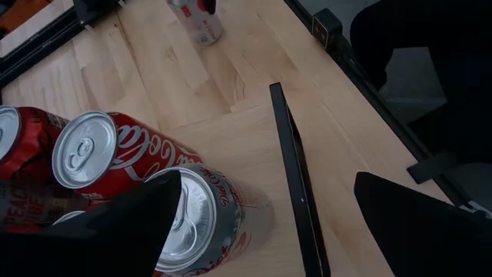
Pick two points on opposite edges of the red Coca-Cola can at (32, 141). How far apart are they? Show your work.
Actual span ~ 6.3 cm
Endpoints: (30, 182), (34, 108)
Apparent span = sqrt((34 - 30)**2 + (182 - 108)**2) = 74 px
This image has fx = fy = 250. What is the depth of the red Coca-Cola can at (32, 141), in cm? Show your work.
Distance from the camera = focal length * actual span / apparent span = 250 * 6.3 / 74 = 21.3 cm
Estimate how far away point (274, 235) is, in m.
0.232
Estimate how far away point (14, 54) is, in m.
0.665
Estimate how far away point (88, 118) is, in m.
0.172
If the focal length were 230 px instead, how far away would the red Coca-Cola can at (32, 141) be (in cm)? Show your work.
Distance from the camera = focal length * actual span / apparent span = 230 * 6.3 / 74 = 19.6 cm
